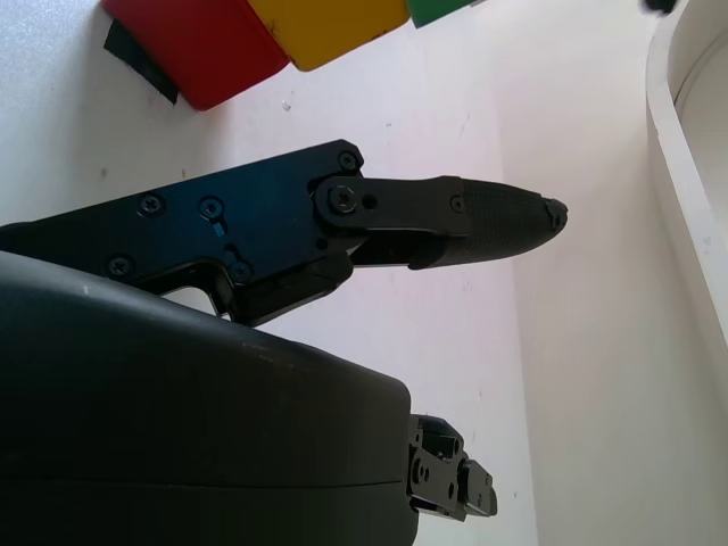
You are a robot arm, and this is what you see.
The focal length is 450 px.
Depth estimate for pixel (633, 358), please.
approximately 569 millimetres
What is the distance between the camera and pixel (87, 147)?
approximately 132 millimetres
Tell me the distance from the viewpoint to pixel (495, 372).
approximately 404 millimetres
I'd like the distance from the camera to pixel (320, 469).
approximately 71 millimetres
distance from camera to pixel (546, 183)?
approximately 687 millimetres
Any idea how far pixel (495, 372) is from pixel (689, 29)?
approximately 574 millimetres
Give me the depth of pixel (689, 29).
approximately 610 millimetres
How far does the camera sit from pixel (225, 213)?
approximately 82 millimetres
